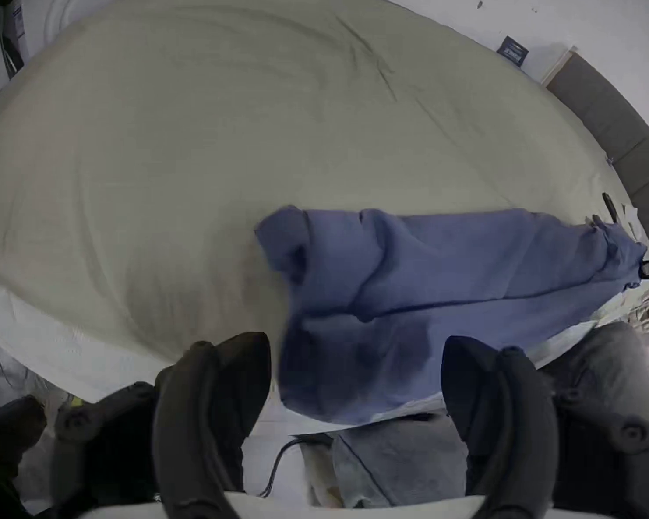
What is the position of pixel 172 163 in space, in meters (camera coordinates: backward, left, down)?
(-0.151, 0.113, -0.065)

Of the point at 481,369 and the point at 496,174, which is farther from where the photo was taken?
the point at 496,174

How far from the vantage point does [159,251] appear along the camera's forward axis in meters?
0.134

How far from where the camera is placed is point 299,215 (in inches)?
5.74

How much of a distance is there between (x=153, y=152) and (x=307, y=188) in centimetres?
12.5

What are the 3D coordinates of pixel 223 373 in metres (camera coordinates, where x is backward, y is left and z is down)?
(-0.074, 0.034, 0.038)

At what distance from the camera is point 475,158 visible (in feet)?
0.738

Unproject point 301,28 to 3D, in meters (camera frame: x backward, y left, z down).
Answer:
(-0.257, 0.048, -0.334)

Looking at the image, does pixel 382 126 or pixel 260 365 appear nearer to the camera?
pixel 260 365

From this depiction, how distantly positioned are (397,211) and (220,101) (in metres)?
0.179

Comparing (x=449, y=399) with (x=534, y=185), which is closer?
(x=449, y=399)

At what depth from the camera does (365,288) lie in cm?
14.3

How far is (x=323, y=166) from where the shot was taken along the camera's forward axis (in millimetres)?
175

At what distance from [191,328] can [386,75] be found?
0.327 metres

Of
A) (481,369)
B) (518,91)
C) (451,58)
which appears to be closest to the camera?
(481,369)

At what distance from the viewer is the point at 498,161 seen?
9.31 inches

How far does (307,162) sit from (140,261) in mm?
134

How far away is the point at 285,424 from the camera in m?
0.146

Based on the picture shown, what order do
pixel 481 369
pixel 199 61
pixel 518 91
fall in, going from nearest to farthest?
pixel 481 369
pixel 199 61
pixel 518 91

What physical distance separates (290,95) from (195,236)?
0.503ft

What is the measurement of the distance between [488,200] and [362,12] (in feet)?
1.820

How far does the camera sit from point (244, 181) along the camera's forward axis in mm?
159

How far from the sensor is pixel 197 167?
0.154m
